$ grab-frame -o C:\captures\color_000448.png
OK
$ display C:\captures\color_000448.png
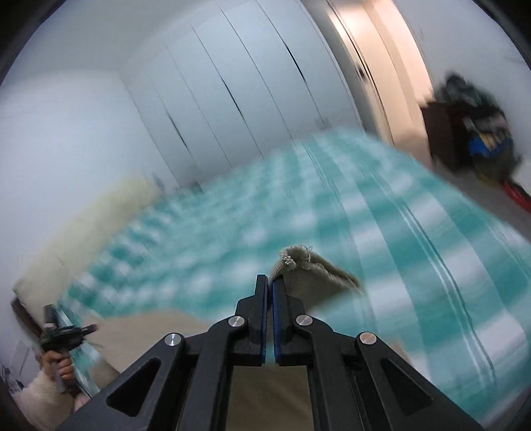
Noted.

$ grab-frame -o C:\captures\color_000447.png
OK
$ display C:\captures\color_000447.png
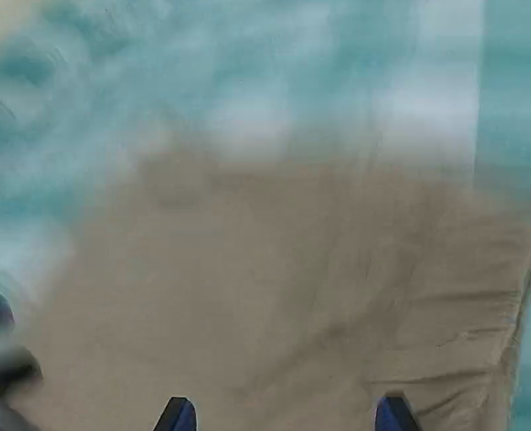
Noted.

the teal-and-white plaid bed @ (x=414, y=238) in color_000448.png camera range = 369 mm.
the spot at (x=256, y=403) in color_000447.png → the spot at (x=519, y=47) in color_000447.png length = 371 mm.
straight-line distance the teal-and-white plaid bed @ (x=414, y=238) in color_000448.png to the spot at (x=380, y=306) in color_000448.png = 179 mm.
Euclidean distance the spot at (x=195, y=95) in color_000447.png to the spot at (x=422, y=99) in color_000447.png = 278 mm.
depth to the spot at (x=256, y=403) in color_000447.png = 161 mm.
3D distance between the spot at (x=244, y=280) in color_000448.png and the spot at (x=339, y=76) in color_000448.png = 2196 mm.
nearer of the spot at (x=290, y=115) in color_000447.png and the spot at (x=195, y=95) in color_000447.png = The spot at (x=290, y=115) in color_000447.png.
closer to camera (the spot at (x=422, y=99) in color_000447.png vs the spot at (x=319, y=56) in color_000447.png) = The spot at (x=422, y=99) in color_000447.png.
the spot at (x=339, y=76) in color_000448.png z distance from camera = 1625 mm.
